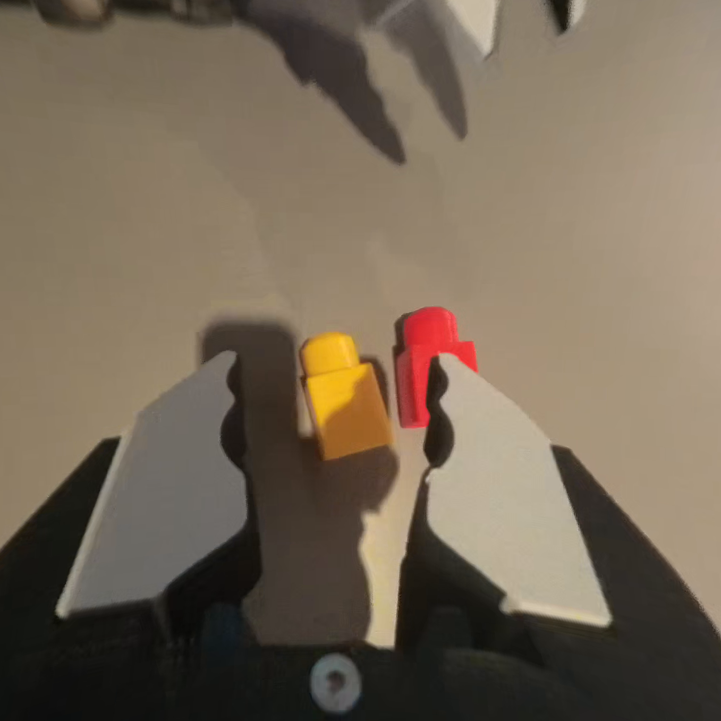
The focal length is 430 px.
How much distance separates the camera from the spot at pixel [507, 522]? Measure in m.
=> ~0.073 m.
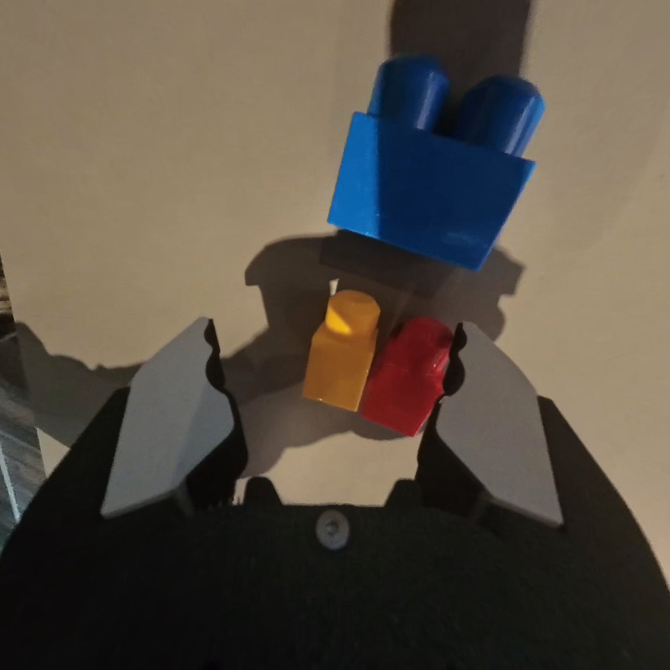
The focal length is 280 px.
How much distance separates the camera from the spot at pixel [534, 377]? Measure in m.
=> ~0.154 m.
